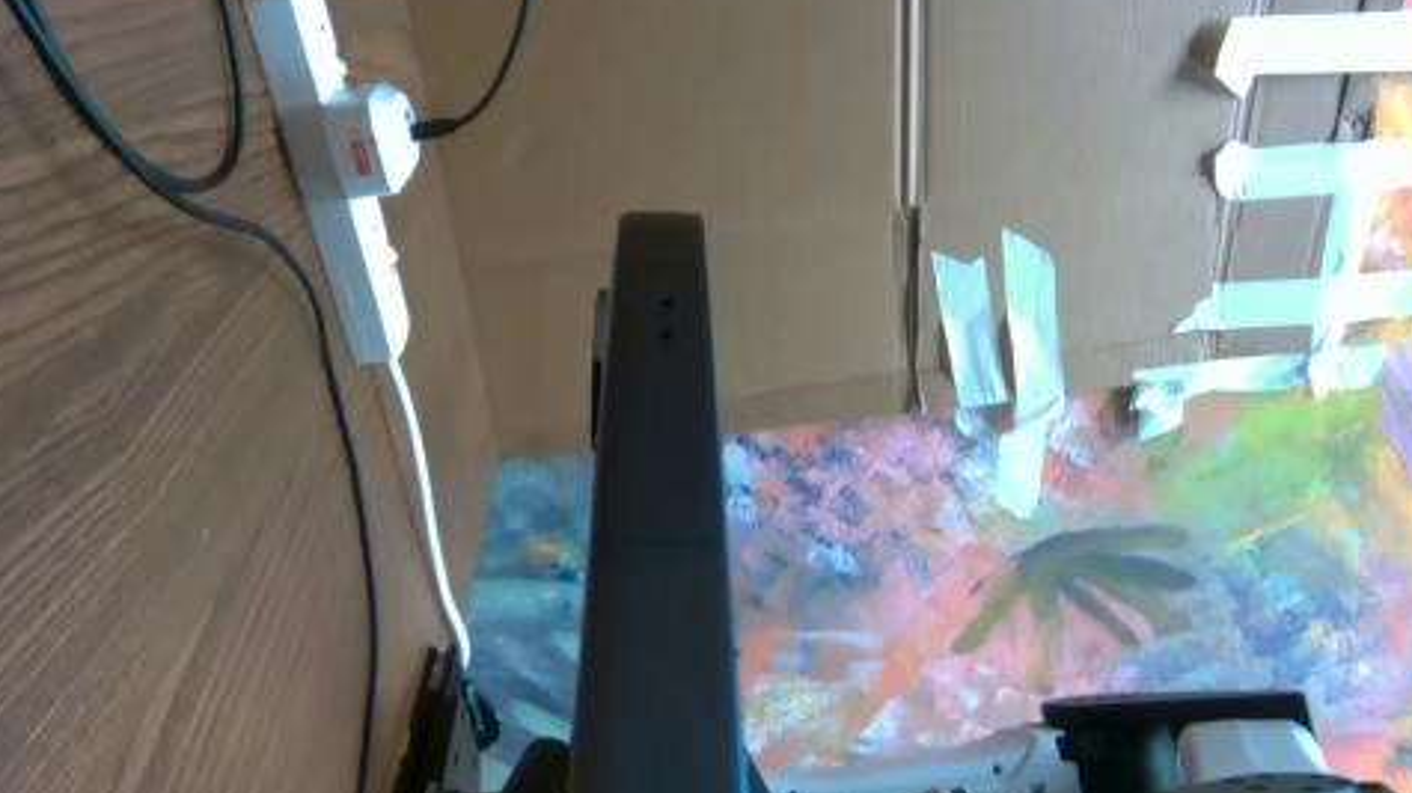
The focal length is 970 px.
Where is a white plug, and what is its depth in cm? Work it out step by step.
Location: (343, 120)
Edges: (298, 178), (417, 142)
Size in the image = √((417 − 298)² + (178 − 142)²) = 124 px
Physical size ≈ 6.4 cm
Depth = focal length × physical size ÷ size in the image = 970 × 6.4 ÷ 124 = 50.1 cm
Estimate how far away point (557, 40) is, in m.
0.855
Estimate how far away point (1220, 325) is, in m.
1.003
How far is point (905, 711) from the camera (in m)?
1.245
